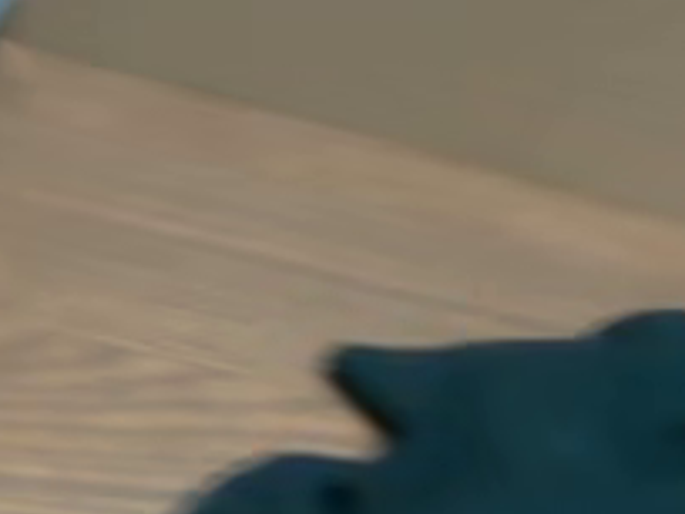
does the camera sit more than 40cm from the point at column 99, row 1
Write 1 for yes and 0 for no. 1
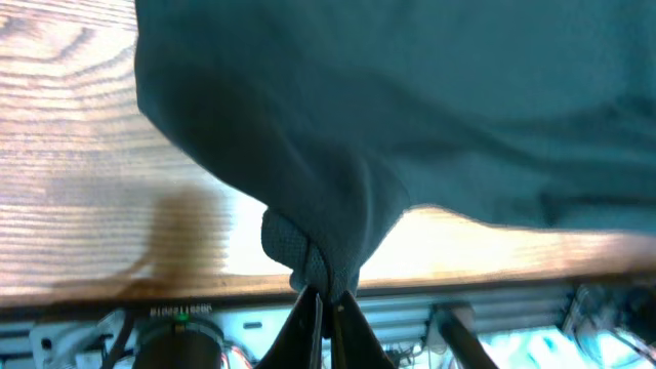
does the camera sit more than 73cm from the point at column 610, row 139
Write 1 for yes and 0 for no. 0
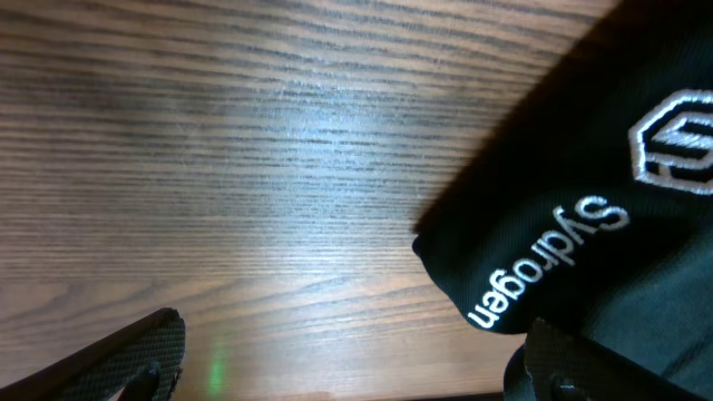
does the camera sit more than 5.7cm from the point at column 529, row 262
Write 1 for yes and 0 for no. 1
